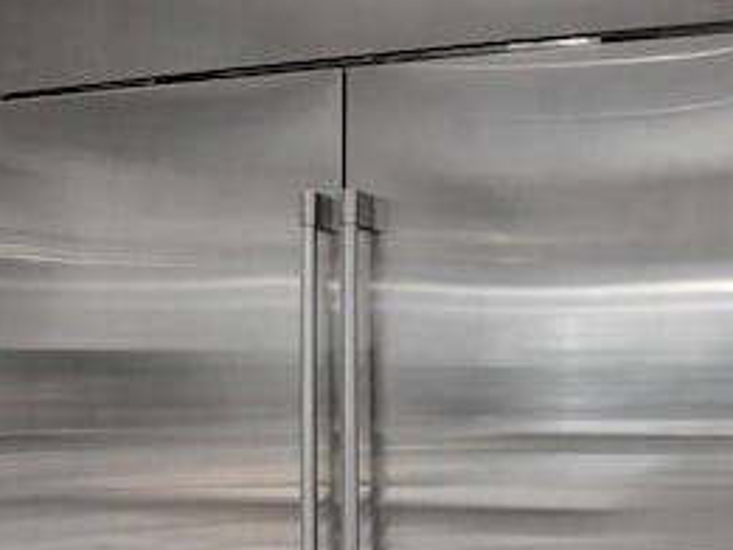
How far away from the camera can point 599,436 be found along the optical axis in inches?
59.0

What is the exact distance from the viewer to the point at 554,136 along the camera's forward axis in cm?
156

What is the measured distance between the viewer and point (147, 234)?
1.89 metres

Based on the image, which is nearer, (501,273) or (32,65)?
(501,273)

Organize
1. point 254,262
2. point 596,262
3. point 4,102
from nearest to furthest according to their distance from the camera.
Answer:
point 596,262, point 254,262, point 4,102

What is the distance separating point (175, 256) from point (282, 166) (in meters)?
0.24

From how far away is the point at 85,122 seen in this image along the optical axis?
198 cm

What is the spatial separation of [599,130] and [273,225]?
1.80ft

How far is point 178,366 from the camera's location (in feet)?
6.02

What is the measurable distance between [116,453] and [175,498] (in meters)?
0.14

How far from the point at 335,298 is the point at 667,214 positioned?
0.52 meters

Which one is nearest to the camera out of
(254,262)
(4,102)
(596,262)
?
(596,262)

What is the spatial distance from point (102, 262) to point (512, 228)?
739 millimetres

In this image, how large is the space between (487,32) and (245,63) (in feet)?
1.39

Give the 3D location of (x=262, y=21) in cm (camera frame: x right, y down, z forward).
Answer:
(-16, -41, 184)

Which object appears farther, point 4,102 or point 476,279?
point 4,102

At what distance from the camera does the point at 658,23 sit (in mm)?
1514

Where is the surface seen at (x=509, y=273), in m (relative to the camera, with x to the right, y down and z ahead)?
(0.21, 0.00, 1.58)

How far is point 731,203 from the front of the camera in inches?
56.5

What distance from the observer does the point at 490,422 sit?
1.57m

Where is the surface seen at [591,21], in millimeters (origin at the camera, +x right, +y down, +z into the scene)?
(326, -368, 1560)

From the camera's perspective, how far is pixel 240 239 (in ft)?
5.91

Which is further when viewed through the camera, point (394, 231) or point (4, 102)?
point (4, 102)
